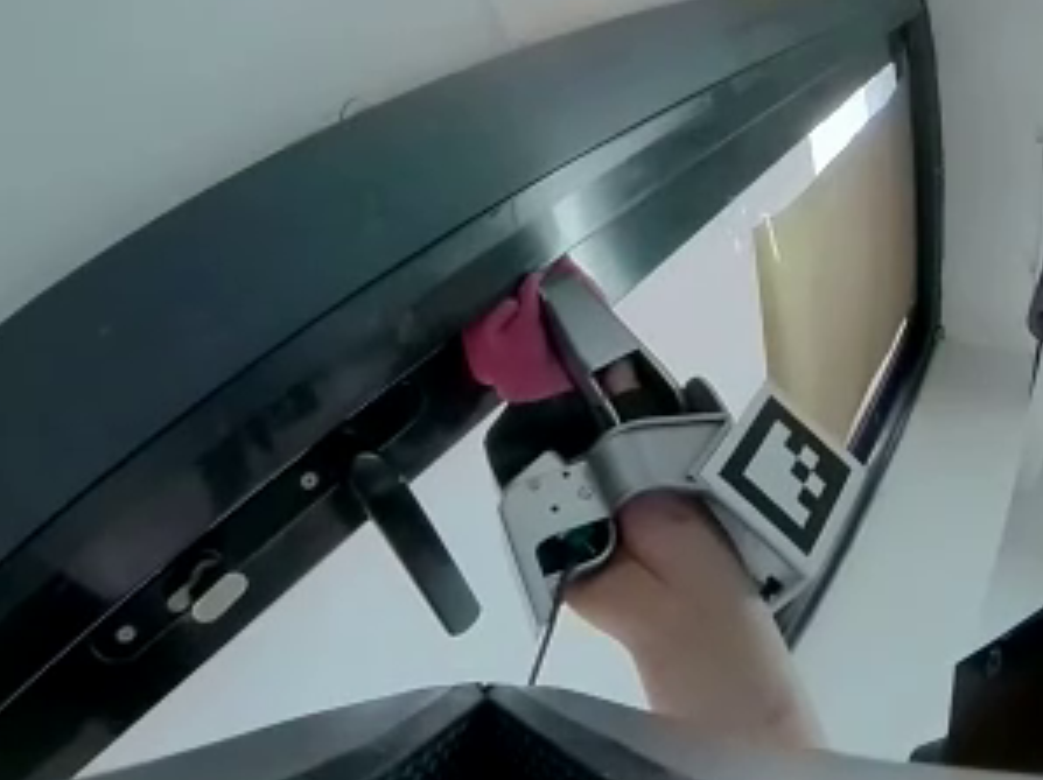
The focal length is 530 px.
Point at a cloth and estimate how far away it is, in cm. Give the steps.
Position in the image: (509, 344)
Endpoints: (499, 306), (527, 400)
Span in the image = sqrt((527 - 499)**2 + (400 - 306)**2) = 98 px
Real span ~ 4.8 cm
Distance = focal length * real span / span in the image = 530 * 4.8 / 98 = 26.0 cm
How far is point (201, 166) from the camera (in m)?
0.198
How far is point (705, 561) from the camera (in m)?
0.210
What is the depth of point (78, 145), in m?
0.167
